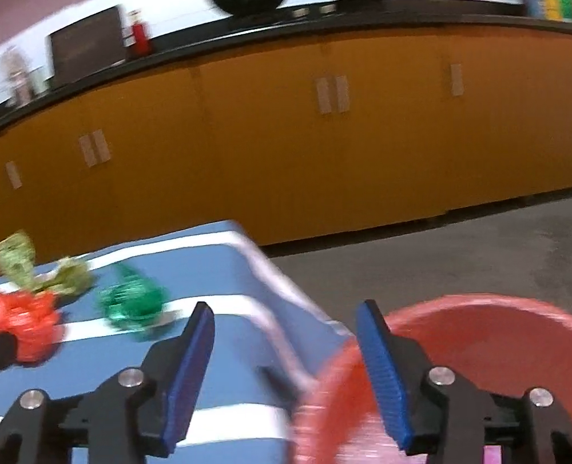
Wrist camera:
### which is deeper the table at [225, 400] or pixel [75, 58]
pixel [75, 58]

### From the camera's point of view, is the red wrapper at [14, 314] more than 6in away? Yes or no?
yes

### Report the depth value at the basket at [545, 337]. Use inches. Just the number.
10

### Who's farther from the camera here, pixel [228, 173] or pixel [50, 378]?
pixel [228, 173]

### Identify the one closer to the camera: pixel [193, 332] or pixel [350, 45].
pixel [193, 332]

### How far apart are the table at [225, 400] and the red wrapper at [14, 314] in real space, point to point? Use inches. Just the number.
9

